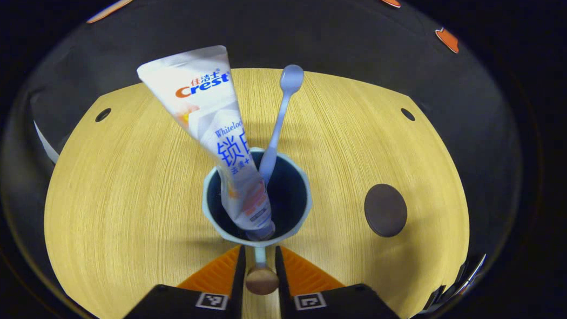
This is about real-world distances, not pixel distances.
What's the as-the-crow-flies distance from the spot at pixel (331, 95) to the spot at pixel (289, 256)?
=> 37.5 centimetres.
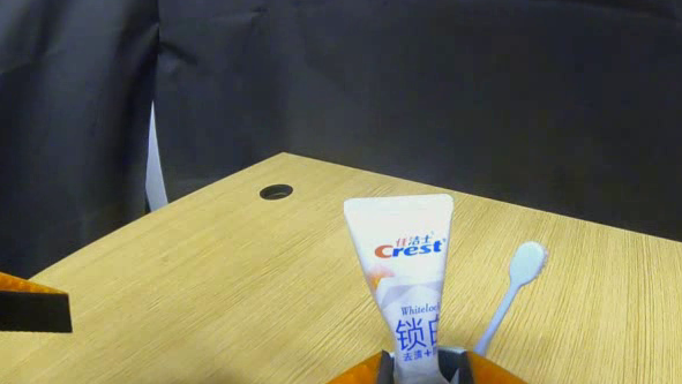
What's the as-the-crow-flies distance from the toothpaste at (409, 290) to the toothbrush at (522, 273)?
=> 5.5 centimetres.
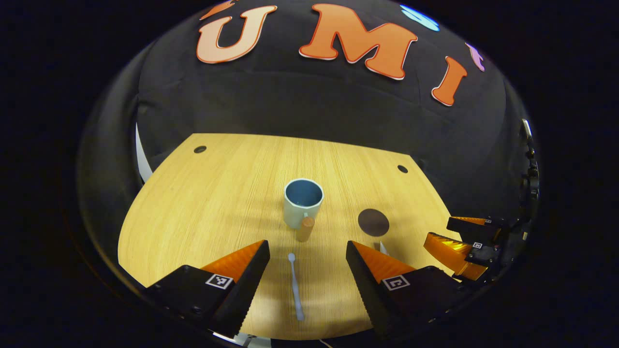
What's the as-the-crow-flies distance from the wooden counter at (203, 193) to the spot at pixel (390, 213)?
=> 52.5 centimetres.
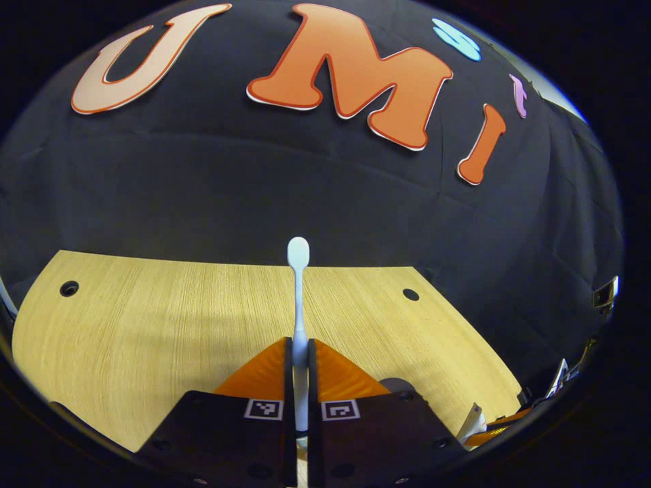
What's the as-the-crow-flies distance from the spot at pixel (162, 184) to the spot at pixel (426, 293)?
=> 73.6 centimetres.
